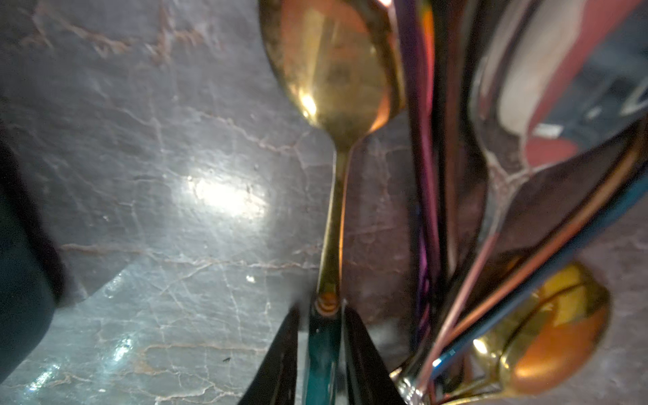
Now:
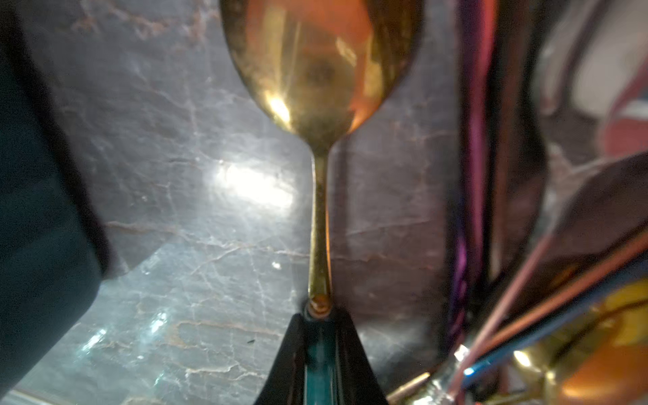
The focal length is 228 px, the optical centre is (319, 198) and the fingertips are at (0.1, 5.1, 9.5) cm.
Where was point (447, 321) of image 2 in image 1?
[415, 317]
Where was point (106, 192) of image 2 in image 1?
[61, 213]
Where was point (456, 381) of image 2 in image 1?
[425, 374]
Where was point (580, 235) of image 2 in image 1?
[518, 233]
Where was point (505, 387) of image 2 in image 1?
[468, 375]
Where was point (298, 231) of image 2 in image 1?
[271, 244]
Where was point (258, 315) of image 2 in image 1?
[233, 331]
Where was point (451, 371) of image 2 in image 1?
[420, 364]
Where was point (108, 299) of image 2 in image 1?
[63, 329]
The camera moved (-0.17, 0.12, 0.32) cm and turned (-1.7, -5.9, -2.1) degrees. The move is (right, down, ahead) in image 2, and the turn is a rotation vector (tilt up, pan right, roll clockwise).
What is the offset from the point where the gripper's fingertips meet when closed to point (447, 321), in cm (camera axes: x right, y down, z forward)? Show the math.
Match in image 1: (415, 317)
Lens distortion: small
Corrected for the turn = (415, 317) rotated by (1.7, 5.9, 2.1) degrees = (438, 318)
Disparity in x = 438 - 447 = -9 px, too small to triangulate
Depth by eye ≈ 8.8 cm
Right of the camera ≈ 4.9 cm
Down from the camera ≈ 4.4 cm
Offset = (right, down, depth) - fingertips = (4.9, 4.4, 8.8) - (0.1, 5.1, 9.5) = (4.8, -0.7, -0.7) cm
Between the fingers? maybe
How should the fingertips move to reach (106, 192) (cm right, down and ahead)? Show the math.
Match in image 1: (61, 213)
Lens distortion: small
Corrected for the turn = (61, 213) rotated by (1.7, 5.9, 2.1) degrees = (109, 197)
Disparity in y = 197 - 192 = 5 px, too small to triangulate
Depth by eye ≈ 8.5 cm
Right of the camera = (x - centre x) × depth / focal length = (106 - 319) × 8.5 / 228 = -7.9 cm
Down from the camera = (y - centre y) × depth / focal length = (192 - 198) × 8.5 / 228 = -0.2 cm
Offset = (right, down, depth) - fingertips = (-7.9, -0.2, 8.5) - (0.1, 5.1, 9.5) = (-8.0, -5.3, -1.0) cm
Between the fingers? no
